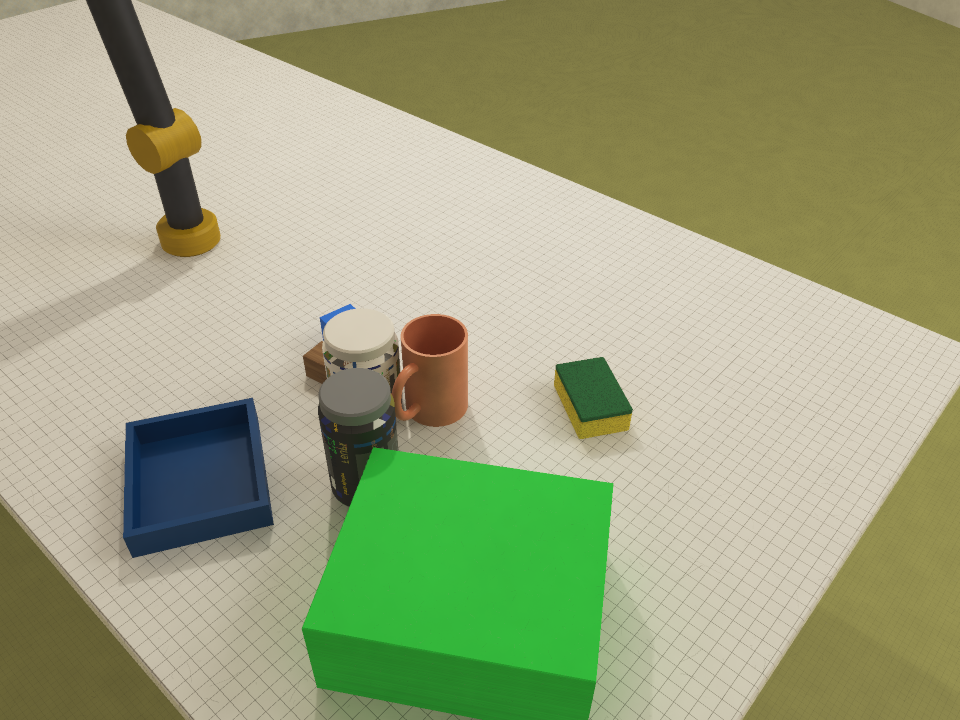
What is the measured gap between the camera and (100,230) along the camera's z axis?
114.0 cm

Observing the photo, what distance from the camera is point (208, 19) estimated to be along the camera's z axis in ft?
10.792

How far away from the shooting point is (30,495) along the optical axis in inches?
30.90

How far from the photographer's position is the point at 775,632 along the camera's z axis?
26.80 inches

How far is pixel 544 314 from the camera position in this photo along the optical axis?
1004mm

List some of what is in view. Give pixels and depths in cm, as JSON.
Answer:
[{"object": "sponge", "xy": [592, 398], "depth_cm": 84.6}, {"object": "tray", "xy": [194, 477], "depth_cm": 79.9}]

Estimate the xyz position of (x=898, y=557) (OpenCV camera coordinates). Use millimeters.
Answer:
(764, 361, 1477)

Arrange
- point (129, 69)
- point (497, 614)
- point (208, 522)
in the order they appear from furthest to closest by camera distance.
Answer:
1. point (129, 69)
2. point (208, 522)
3. point (497, 614)

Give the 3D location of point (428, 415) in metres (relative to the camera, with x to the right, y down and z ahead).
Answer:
(-0.054, 0.058, 0.847)

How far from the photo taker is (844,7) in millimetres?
3755

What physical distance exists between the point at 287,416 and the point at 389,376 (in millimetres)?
130

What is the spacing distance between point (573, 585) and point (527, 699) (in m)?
0.088

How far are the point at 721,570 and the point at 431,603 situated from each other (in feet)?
0.930

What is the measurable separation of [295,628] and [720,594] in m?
0.367

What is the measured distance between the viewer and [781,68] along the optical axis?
3.202 metres

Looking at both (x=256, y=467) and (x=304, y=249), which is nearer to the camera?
(x=256, y=467)

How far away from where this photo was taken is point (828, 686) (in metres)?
1.292

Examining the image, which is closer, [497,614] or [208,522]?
[497,614]
